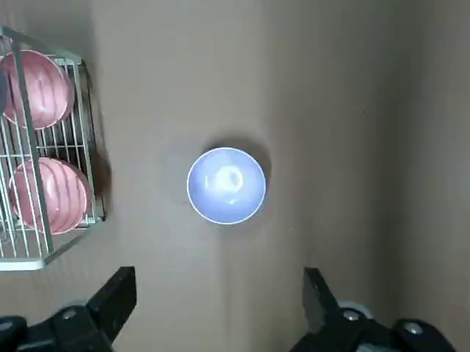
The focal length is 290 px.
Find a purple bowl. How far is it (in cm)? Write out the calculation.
Pixel: (225, 186)
Edges: (186, 186), (266, 186)
Apparent size = 266 − 186 = 80 px
Actual size ≈ 14.0 cm
Distance = focal length × actual size ÷ apparent size = 290 × 14.0 ÷ 80 = 50.8 cm
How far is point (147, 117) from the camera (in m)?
0.516
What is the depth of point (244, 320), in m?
0.593
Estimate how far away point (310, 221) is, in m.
0.547
